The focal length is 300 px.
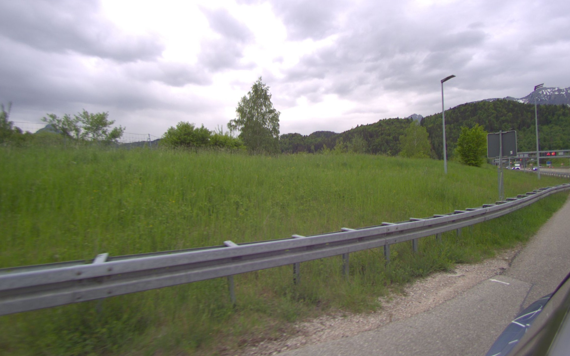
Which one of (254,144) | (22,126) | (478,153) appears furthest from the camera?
(478,153)

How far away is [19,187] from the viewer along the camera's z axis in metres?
5.19

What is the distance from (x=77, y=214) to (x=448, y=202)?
9650 mm

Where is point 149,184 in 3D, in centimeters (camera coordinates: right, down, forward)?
(-293, 13, 645)

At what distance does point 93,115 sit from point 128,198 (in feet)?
31.0

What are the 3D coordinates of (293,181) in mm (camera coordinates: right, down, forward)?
(246, 90, 8949)

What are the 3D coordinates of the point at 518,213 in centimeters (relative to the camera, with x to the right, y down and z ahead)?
(670, 98, 866)

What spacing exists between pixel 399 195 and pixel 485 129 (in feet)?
136

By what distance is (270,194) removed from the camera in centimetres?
760

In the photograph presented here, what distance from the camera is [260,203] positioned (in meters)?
6.25

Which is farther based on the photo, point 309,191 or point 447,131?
point 447,131

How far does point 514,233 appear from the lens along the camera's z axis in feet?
23.7

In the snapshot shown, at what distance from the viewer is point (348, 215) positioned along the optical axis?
7498 millimetres

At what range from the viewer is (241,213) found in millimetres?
6279

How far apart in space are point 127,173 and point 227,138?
1329cm

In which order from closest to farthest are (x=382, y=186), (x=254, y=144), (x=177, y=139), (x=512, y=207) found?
1. (x=512, y=207)
2. (x=382, y=186)
3. (x=177, y=139)
4. (x=254, y=144)

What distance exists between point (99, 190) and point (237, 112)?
35.4 m

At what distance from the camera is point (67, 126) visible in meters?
12.3

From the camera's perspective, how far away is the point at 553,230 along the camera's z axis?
7.89 metres

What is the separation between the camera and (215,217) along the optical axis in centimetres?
602

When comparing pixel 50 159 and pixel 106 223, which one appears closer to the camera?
pixel 106 223

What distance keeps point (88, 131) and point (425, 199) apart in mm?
13814

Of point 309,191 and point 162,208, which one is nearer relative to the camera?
point 162,208
